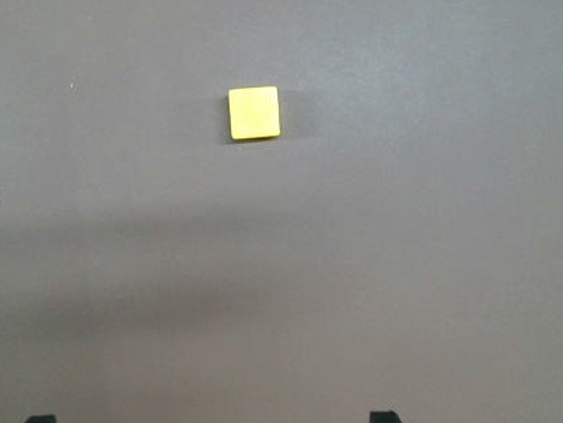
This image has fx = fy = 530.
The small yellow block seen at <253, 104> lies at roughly 0.546 metres from the camera.
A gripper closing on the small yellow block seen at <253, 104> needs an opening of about 0.049 metres.
